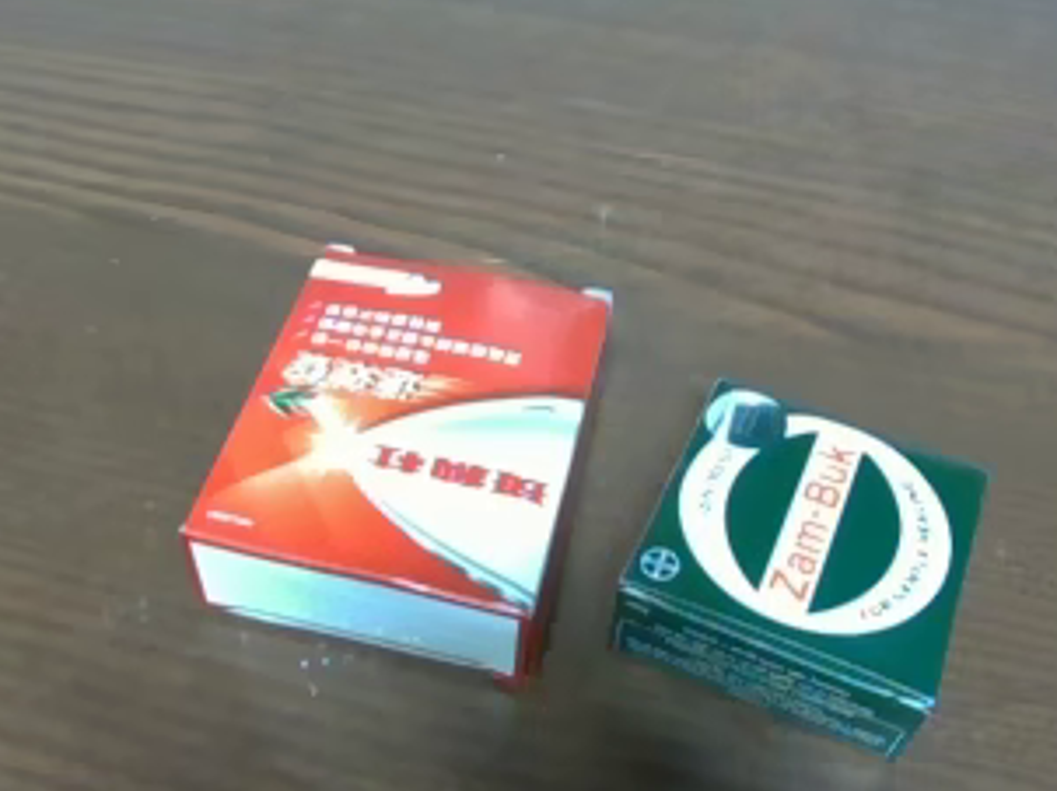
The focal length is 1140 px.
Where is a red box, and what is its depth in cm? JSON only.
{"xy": [372, 526], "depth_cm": 22.3}
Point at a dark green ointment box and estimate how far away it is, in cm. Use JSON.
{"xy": [799, 554], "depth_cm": 22.7}
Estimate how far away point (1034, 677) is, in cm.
24.3
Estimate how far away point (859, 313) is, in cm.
31.0
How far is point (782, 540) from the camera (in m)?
0.228
